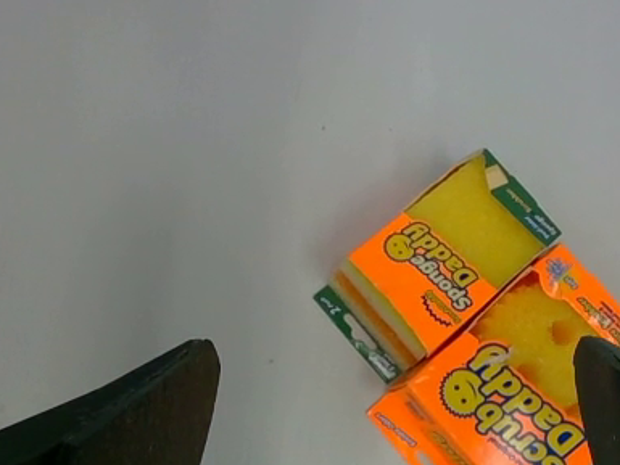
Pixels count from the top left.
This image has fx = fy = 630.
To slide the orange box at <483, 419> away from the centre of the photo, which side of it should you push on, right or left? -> left
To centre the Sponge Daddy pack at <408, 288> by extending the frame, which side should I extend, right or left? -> right
